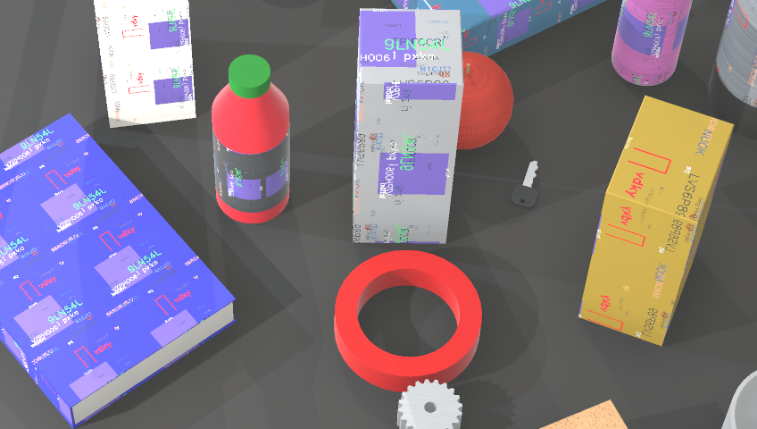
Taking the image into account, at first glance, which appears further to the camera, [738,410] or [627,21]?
[627,21]

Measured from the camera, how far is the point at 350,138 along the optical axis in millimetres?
1644

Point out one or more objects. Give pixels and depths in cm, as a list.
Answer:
- key (526, 189): 161.9 cm
- bottle (251, 143): 150.9 cm

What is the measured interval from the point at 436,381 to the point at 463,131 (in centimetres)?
20.9

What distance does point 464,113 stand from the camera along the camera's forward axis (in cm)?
158.8

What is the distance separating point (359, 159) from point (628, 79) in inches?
11.44

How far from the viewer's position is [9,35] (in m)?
1.69

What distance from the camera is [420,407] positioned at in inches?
58.52

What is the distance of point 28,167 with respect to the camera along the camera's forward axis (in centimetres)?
157.9

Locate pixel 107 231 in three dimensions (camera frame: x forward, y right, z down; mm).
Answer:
(1549, -202, 13)

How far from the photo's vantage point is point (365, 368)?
1.51 metres

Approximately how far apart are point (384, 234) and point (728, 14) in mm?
316

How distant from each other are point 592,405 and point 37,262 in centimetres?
42.1

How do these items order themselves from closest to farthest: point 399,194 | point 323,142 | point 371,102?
point 371,102 < point 399,194 < point 323,142

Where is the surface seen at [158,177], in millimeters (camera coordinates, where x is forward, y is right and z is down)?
(1617, -171, -29)

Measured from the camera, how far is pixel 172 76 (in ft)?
5.25

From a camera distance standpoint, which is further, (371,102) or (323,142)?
(323,142)

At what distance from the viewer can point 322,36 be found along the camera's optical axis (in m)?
1.70
